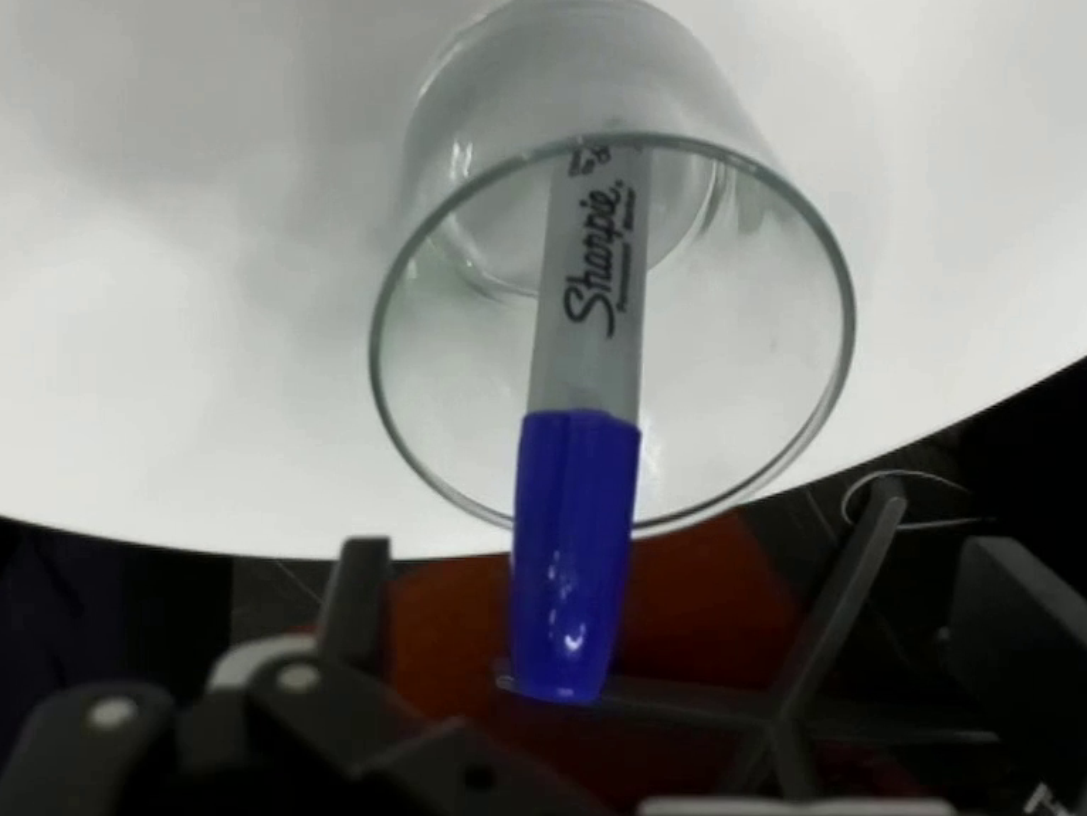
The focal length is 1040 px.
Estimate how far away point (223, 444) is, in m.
0.299
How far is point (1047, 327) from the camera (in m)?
0.284
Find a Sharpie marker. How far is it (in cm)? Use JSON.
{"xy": [582, 439], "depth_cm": 18.6}
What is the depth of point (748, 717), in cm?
140.6
